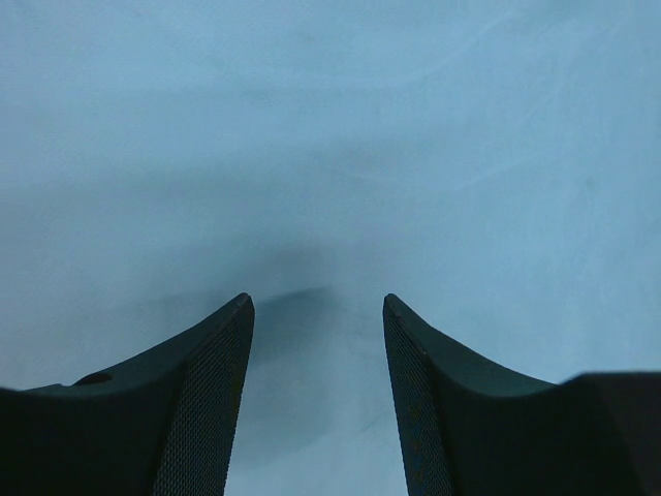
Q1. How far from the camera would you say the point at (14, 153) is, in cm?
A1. 14.6 cm

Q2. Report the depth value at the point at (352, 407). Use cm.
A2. 19.1 cm

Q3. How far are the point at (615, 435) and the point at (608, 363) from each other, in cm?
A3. 24.0 cm

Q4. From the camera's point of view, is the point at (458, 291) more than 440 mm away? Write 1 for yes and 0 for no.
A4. 0

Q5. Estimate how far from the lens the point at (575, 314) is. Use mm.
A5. 217 mm

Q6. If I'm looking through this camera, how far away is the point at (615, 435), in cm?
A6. 3.3 cm

